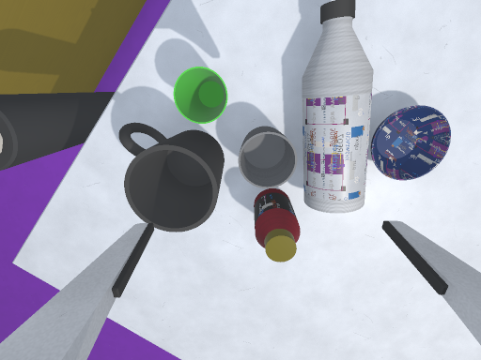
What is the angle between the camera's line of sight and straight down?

About 20 degrees.

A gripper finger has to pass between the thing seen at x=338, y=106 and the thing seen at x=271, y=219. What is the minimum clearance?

About 15 millimeters.

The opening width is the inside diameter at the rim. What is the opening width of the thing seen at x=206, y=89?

About 45 millimeters.

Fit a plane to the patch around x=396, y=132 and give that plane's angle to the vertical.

About 90 degrees.

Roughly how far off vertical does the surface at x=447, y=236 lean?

About 90 degrees.

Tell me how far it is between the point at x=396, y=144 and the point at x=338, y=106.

About 120 millimeters.

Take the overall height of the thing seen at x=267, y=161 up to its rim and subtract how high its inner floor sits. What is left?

About 57 millimeters.

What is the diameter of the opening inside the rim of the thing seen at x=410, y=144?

About 78 millimeters.

